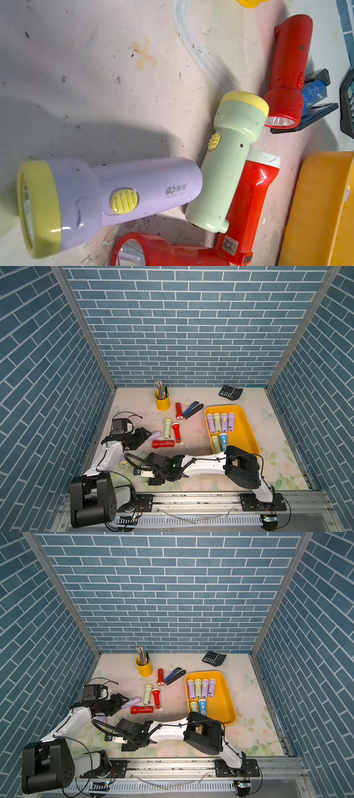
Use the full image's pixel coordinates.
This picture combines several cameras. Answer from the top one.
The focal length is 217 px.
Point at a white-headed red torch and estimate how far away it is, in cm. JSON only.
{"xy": [247, 209], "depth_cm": 23.0}
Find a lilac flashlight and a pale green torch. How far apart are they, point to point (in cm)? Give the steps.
Lilac flashlight: pixel (116, 199), depth ≈ 12.0 cm
Pale green torch: pixel (227, 169), depth ≈ 19.4 cm
Offset in the image plane ≈ 8.6 cm
Depth offset = 19.4 − 12.0 = 7.4 cm
Distance = √(offset in the image plane² + depth offset²) = √(8.6² + 7.4²) = 11.3 cm
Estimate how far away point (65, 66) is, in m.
0.13
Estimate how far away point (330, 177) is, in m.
0.34
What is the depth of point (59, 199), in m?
0.10
